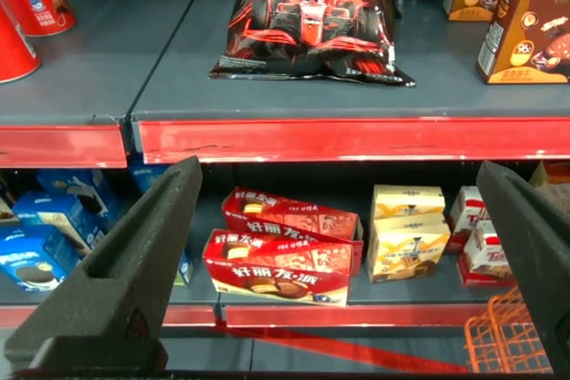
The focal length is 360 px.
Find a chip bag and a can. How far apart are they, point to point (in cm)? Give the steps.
Chip bag: at (312, 28), depth ≈ 34.2 cm
Can: at (2, 60), depth ≈ 36.4 cm
Difference in the image plane ≈ 31.8 cm
Depth difference = 36.4 - 34.2 = 2.2 cm
Total distance = sqrt(difference in the image plane^2 + depth difference^2) = sqrt(31.8^2 + 2.2^2) = 31.9 cm
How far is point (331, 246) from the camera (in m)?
0.619
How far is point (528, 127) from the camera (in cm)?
37.2
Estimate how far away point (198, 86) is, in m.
0.378
